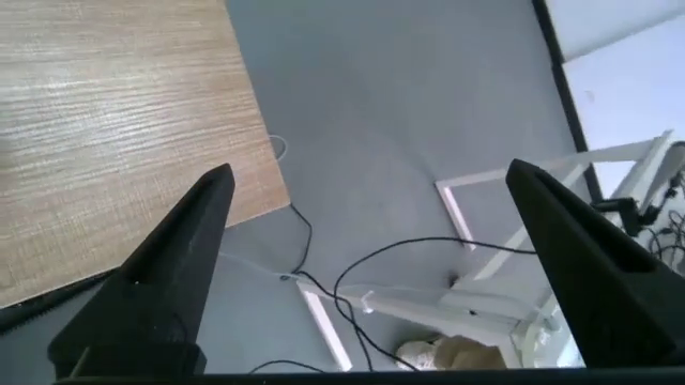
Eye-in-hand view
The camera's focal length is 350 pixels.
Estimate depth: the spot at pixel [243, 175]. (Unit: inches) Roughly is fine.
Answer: That's 11 inches.
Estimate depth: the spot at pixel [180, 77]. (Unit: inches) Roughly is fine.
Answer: That's 11 inches.
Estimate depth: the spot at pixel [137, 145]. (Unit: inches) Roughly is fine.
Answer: That's 10 inches.
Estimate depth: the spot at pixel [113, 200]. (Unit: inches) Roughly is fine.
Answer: That's 9 inches.
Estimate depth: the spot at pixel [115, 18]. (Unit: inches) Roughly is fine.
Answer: That's 10 inches.
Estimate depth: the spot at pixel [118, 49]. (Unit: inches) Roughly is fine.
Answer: That's 10 inches.
